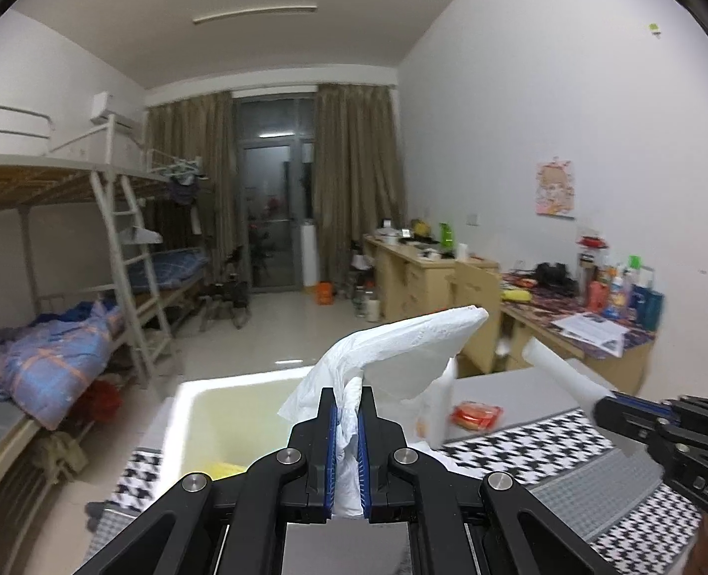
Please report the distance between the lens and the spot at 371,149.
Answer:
About 3573 mm.
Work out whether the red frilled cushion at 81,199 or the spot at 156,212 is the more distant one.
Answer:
Not in the image.
